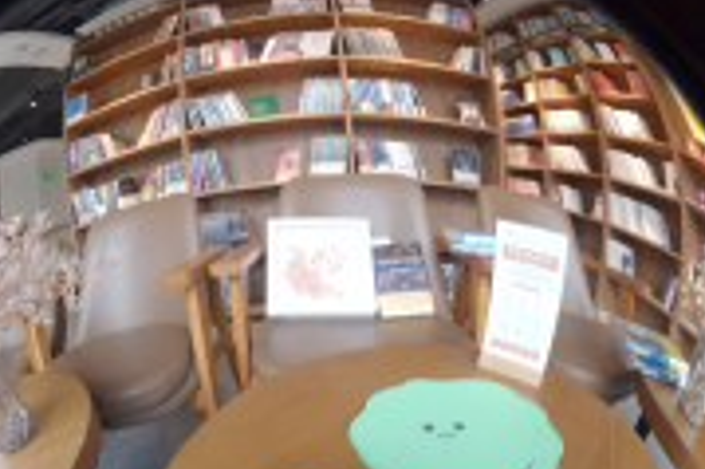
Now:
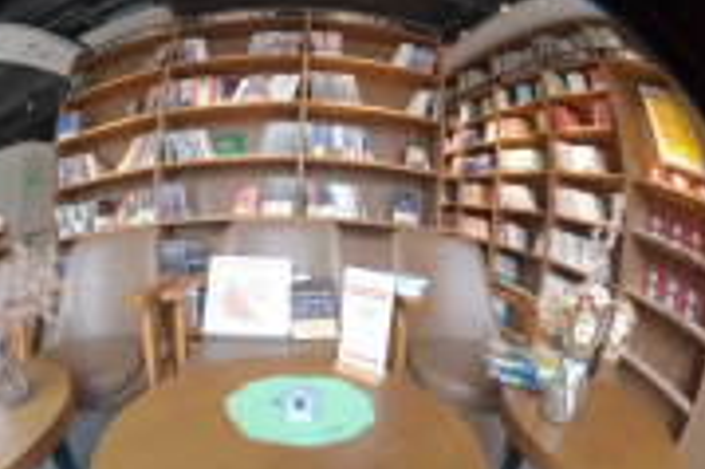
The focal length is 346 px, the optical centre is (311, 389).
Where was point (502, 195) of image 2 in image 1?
[552, 155]
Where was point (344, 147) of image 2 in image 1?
[394, 102]
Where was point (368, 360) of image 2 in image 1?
[525, 352]
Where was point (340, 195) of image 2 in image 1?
[395, 153]
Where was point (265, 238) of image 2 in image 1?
[331, 196]
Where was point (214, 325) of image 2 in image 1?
[280, 304]
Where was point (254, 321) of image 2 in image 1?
[329, 296]
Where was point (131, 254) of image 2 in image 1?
[166, 225]
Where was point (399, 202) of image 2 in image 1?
[458, 161]
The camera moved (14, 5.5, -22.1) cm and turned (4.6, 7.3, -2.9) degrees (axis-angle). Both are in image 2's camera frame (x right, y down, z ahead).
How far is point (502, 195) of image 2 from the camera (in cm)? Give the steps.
Match in image 1: (552, 155)
Lens distortion: too large to triangulate
Depth by eye ≈ 243.8 cm
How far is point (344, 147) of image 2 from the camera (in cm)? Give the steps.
Match in image 1: (394, 102)
Lens distortion: too large to triangulate
Depth by eye ≈ 168.1 cm
